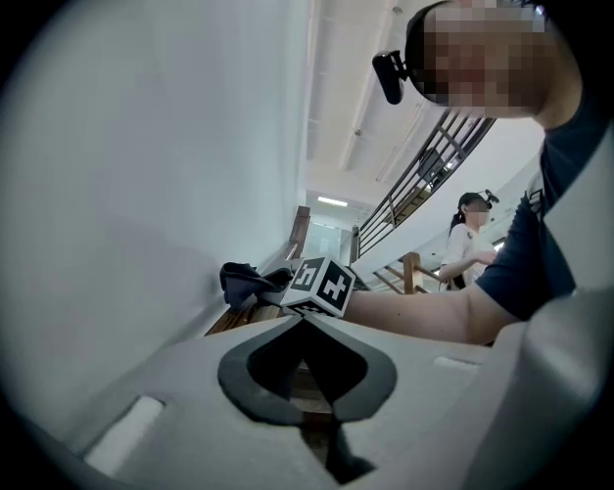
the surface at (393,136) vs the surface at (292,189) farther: The surface at (393,136).
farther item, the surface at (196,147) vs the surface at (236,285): The surface at (236,285).
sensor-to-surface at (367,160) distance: 4.55 m.
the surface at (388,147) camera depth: 3.69 m.
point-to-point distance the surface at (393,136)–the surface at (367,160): 1.31 m.
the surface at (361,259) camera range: 3.13 m.
